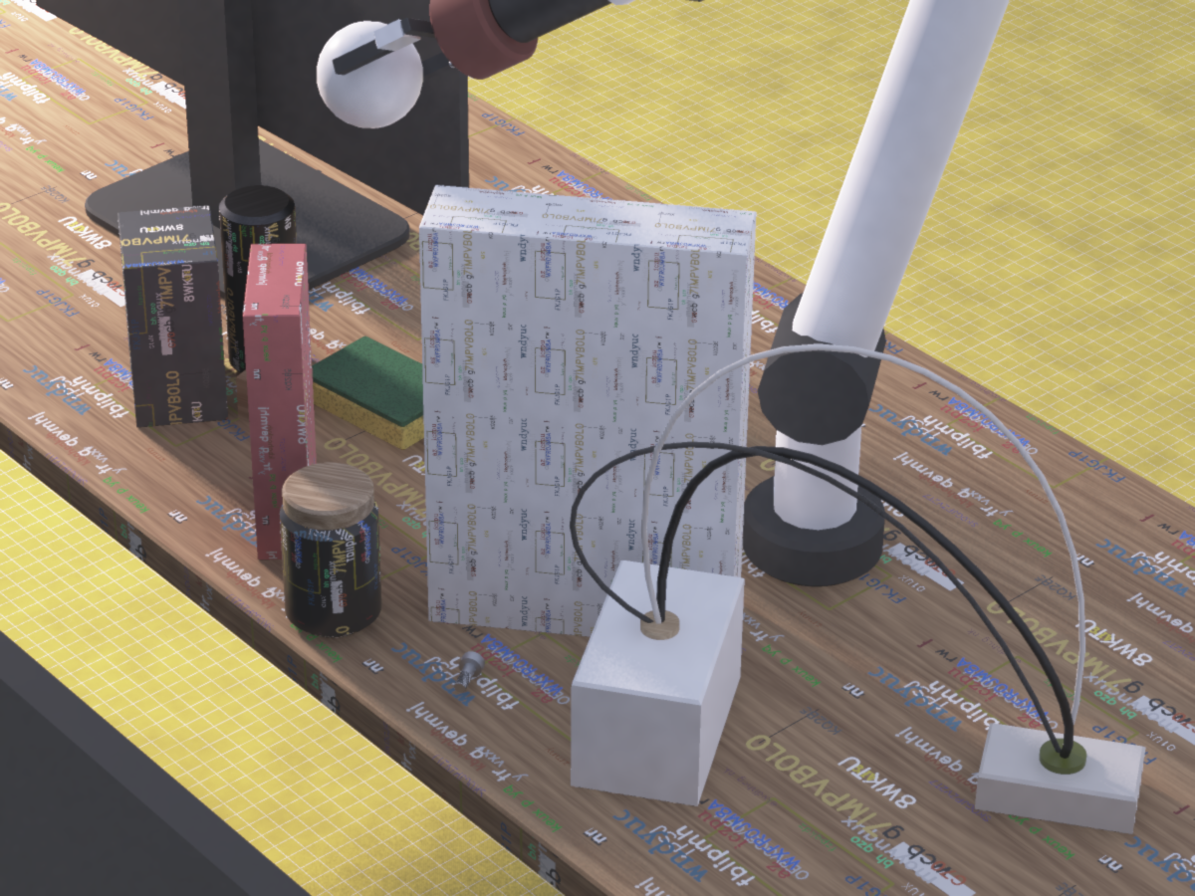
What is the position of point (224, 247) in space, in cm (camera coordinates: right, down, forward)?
(-26.2, -14.1, 231.1)

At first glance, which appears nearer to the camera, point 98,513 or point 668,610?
point 668,610

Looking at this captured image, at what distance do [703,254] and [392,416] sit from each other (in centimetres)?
40.4

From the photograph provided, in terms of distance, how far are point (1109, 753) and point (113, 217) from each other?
950mm

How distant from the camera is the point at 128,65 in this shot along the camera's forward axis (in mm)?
2760

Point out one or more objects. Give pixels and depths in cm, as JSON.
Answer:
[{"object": "monitor", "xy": [279, 94], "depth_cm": 243.5}, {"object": "sponge", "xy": [372, 390], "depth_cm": 230.3}]

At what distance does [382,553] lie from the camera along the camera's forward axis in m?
2.187

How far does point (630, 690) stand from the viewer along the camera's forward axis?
1938 millimetres

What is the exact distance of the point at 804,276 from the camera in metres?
3.851

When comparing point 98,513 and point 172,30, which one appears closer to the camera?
point 98,513

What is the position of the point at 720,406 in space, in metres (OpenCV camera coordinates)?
(0.075, -0.025, 1.999)

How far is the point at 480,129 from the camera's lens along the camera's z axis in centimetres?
267.3

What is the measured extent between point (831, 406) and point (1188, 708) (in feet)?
0.961

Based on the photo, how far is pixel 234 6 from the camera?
2401 millimetres

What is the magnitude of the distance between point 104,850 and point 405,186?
3.100ft

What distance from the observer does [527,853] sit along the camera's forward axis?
1.967m

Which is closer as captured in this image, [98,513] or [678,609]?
[678,609]

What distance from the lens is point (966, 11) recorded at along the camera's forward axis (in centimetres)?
192.6
